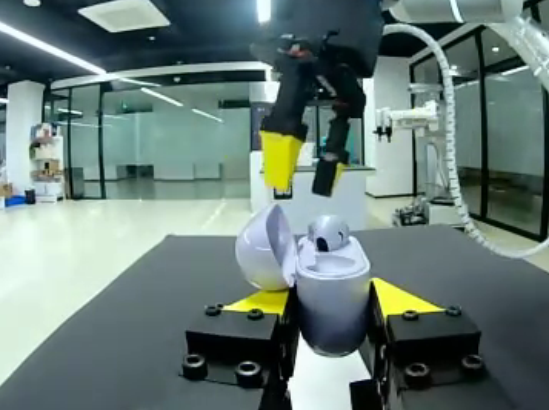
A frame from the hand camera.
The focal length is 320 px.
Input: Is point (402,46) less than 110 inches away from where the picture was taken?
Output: no
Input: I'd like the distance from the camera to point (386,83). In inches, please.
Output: 178.5 inches
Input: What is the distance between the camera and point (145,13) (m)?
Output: 3.008 meters
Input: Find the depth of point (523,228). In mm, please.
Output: 2453 millimeters
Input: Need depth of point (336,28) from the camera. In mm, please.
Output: 218 millimeters
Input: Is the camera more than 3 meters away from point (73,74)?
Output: yes
